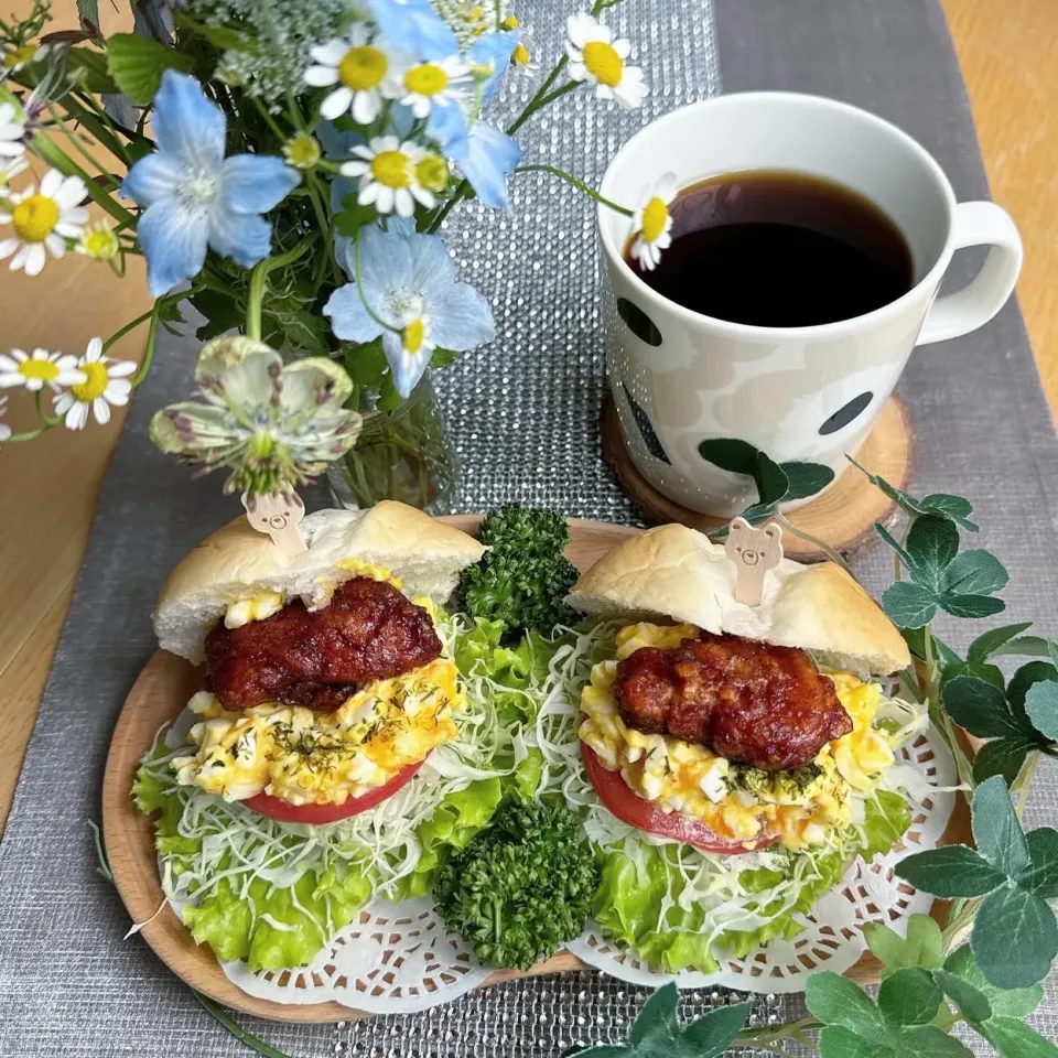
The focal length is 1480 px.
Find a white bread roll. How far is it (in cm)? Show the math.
Pixel: (712, 604)
Edge pixels: (593, 568), (900, 637)
Size in the image = sqrt((900 - 593)^2 + (637 - 568)^2) = 315 px
Real size ≈ 8.0 cm
Depth = focal length * real size / size in the image = 1480 * 8.0 / 315 = 37.6 cm
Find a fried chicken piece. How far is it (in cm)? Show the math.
Pixel: (733, 700)
Edge pixels: (618, 678), (850, 722)
Size in the image = sqrt((850 - 618)^2 + (722 - 678)^2) = 236 px
Real size ≈ 5.8 cm
Depth = focal length * real size / size in the image = 1480 * 5.8 / 236 = 36.4 cm
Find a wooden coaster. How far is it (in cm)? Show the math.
Pixel: (818, 515)
Edge pixels: (622, 484), (904, 486)
Size in the image = sqrt((904 - 622)^2 + (486 - 484)^2) = 282 px
Real size ≈ 8.3 cm
Depth = focal length * real size / size in the image = 1480 * 8.3 / 282 = 43.6 cm
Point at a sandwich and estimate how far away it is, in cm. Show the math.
Pixel: (315, 731)
Edge pixels: (256, 969), (381, 503)
Size in the image = sqrt((381 - 256)^2 + (969 - 503)^2) = 482 px
Real size ≈ 12.4 cm
Depth = focal length * real size / size in the image = 1480 * 12.4 / 482 = 38.1 cm
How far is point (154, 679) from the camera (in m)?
0.41
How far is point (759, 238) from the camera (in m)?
0.41
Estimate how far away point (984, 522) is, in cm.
45.1
